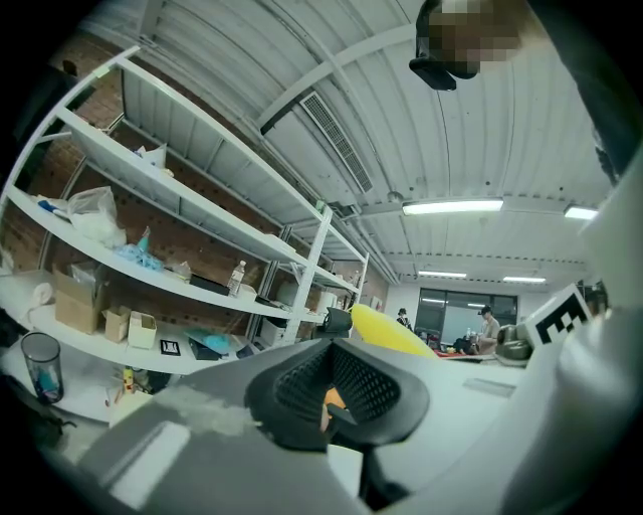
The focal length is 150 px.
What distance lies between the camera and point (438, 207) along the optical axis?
1.41m

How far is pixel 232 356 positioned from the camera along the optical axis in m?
0.82

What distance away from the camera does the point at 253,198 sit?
4.061ft

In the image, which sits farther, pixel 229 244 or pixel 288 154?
pixel 288 154

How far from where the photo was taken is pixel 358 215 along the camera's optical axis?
212.1cm

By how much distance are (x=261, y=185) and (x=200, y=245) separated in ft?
2.33

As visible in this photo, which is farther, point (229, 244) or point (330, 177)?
point (330, 177)

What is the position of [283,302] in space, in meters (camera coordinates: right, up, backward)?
(-0.412, -0.417, -1.456)

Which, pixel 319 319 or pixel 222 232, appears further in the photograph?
pixel 319 319

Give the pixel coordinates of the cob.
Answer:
(393, 331)

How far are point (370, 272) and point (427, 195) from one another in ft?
7.27

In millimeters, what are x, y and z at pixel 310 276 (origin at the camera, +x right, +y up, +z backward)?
(-111, -122, -1180)

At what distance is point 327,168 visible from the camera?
4.906 ft

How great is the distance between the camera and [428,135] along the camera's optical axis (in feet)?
3.40

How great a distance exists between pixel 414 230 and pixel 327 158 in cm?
202.8

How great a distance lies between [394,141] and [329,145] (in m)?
0.68

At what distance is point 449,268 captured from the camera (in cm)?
319.1

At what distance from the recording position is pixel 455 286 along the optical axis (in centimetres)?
385.6
